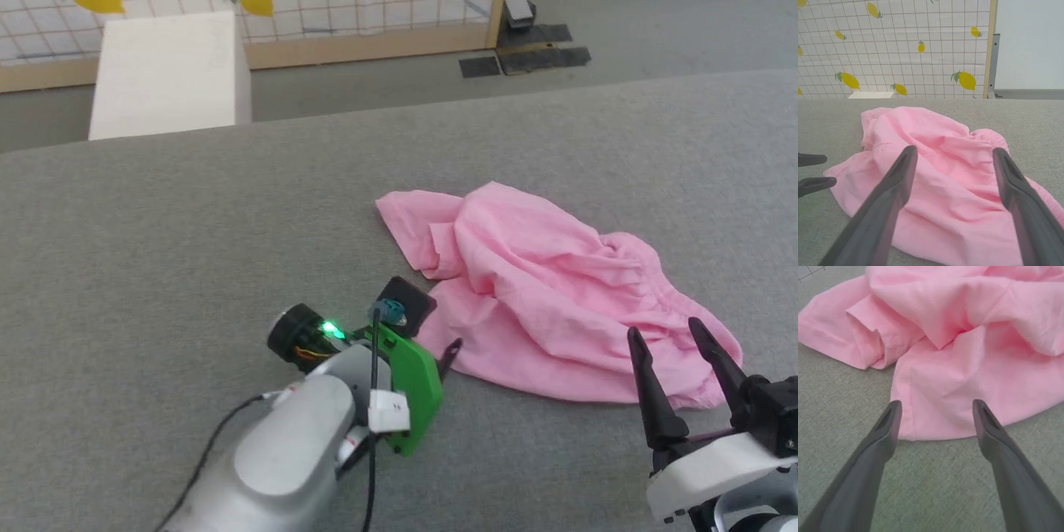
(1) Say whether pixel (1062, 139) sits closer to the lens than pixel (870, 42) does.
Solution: yes
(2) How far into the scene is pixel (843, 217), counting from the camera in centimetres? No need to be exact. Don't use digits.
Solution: twenty-one centimetres
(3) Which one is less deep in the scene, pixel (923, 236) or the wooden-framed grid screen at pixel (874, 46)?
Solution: pixel (923, 236)
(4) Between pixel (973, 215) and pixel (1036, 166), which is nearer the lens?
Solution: pixel (973, 215)
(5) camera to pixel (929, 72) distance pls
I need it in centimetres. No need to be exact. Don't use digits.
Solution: eighty centimetres
